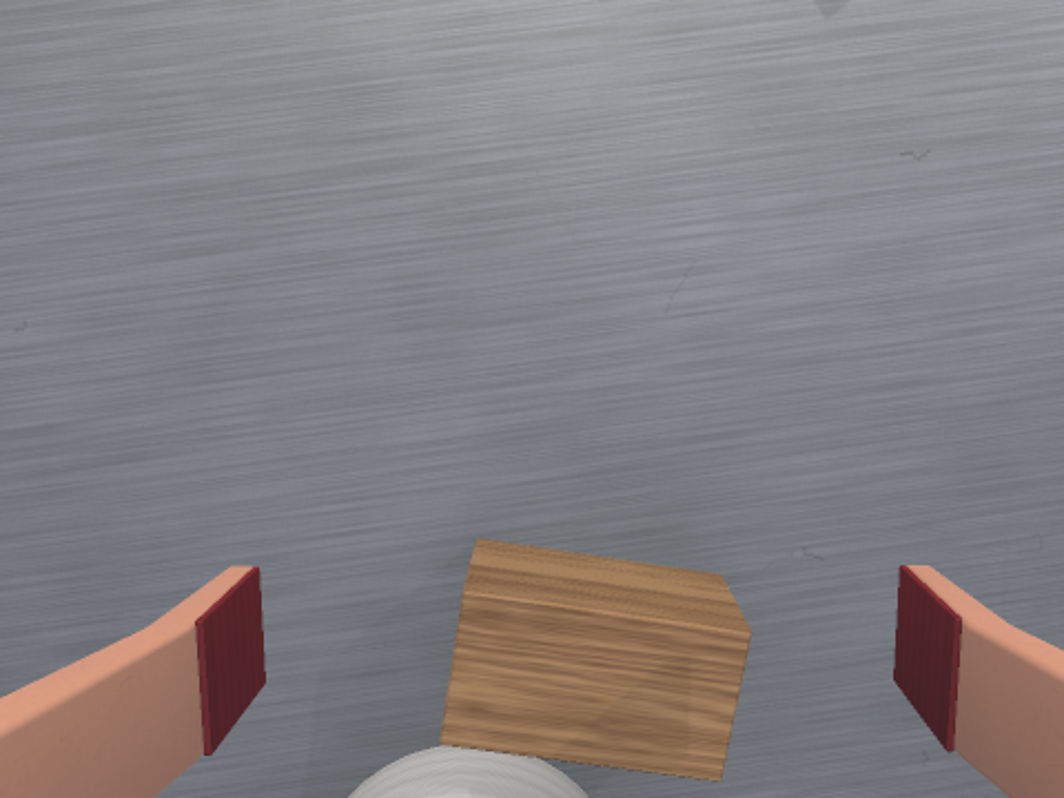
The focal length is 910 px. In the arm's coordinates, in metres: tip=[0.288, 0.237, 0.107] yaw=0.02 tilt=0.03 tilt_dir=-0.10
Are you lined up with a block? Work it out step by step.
Block: at (595, 661)
Spot straight below the gripper: (572, 514)
Offset right in the picture ≈ 0.004 m
Offset up in the picture ≈ -0.020 m
Picture right, in the arm's axes = (cos(yaw), sin(yaw)) = (cos(0.02), sin(0.02)) = (1.000, 0.020)
Picture up, in the arm's axes = (-sin(yaw), cos(yaw)) = (-0.020, 1.000)
Move = offset right * picture right + offset up * picture up = 0.004 * (1.000, 0.020) + (-0.020) * (-0.020, 1.000) = (0.004, -0.020) m
Target = tip + move = (0.288, 0.237) + (0.004, -0.020) = (0.292, 0.217) m
Distance to move = sqrt(0.004^2 + (-0.020)^2) = 0.02040 m
Lined up (within 0.02 m)? 0.02040 >= 0.02, so no
